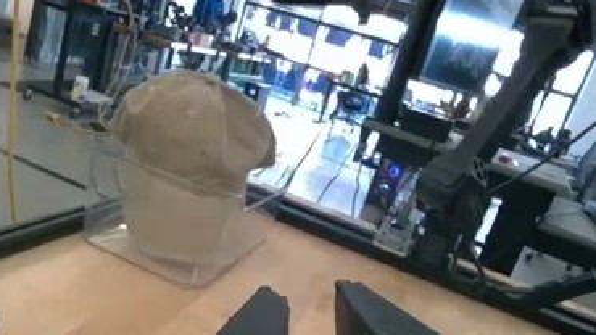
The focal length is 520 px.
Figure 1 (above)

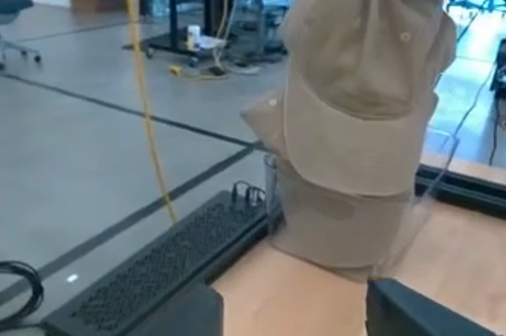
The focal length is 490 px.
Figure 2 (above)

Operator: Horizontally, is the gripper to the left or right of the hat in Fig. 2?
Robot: Left.
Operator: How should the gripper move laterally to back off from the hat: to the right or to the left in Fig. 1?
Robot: Right.
